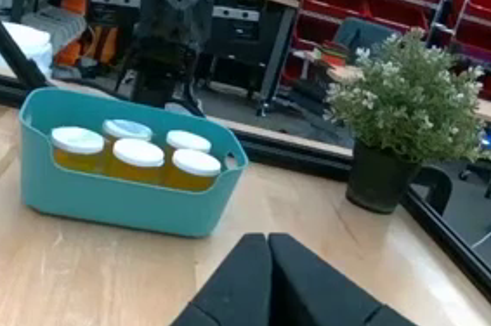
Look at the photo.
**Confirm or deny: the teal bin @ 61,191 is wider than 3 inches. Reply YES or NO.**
YES.

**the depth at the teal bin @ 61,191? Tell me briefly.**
Seen from the camera, the teal bin @ 61,191 lies at a depth of 46.9 centimetres.

